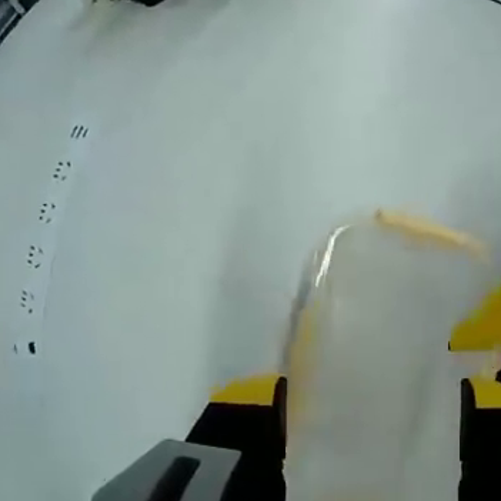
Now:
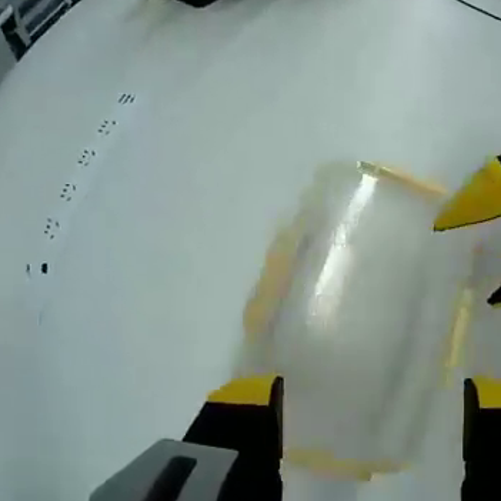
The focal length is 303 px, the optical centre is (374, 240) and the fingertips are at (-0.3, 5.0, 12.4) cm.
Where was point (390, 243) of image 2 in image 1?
[397, 294]
